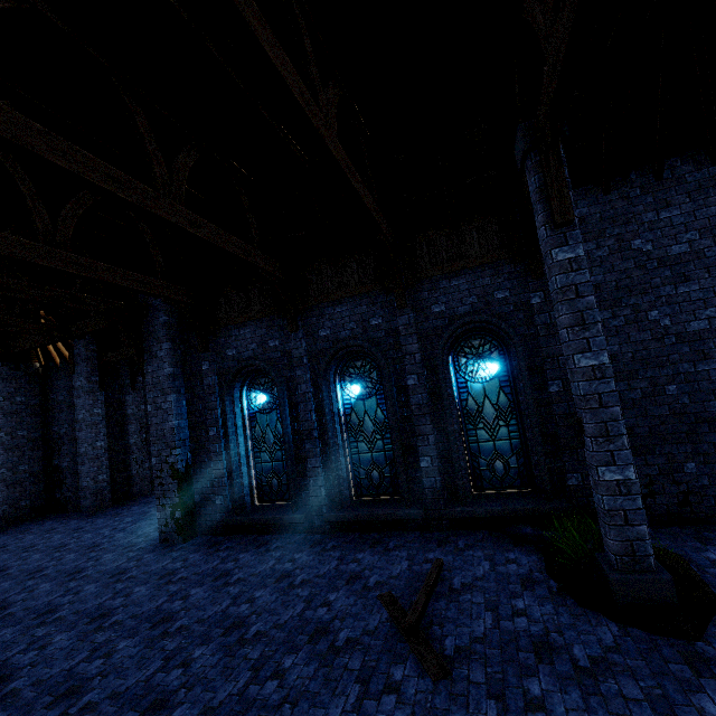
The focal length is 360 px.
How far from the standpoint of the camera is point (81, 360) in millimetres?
16281

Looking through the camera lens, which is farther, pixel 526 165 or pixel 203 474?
pixel 203 474

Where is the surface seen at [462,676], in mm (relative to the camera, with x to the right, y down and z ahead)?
(1201, 3653, 4109)

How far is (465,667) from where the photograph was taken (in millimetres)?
4230

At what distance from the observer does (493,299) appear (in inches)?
321

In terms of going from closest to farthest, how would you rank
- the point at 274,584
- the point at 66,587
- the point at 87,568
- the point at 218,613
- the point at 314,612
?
the point at 314,612, the point at 218,613, the point at 274,584, the point at 66,587, the point at 87,568

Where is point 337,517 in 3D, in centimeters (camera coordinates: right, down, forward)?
(-50, 387, 870)

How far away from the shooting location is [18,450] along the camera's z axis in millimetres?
16094

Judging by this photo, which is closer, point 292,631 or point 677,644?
point 677,644

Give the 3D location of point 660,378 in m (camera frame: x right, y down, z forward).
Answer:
(5.99, 0.41, 7.08)

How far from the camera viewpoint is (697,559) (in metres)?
5.68

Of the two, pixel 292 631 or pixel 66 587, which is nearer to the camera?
pixel 292 631

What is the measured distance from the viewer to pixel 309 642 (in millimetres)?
5074

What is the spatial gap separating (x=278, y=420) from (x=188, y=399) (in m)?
2.93

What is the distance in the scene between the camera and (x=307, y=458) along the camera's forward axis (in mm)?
9375

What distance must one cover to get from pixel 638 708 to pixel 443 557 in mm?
3721

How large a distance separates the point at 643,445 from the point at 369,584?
19.6 feet

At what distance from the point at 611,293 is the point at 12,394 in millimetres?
22903

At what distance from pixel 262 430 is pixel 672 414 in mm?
9597

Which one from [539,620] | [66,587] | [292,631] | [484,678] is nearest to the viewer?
[484,678]

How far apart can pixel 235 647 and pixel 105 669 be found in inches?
73.3

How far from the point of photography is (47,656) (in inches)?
223

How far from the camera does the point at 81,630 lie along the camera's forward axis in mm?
6281
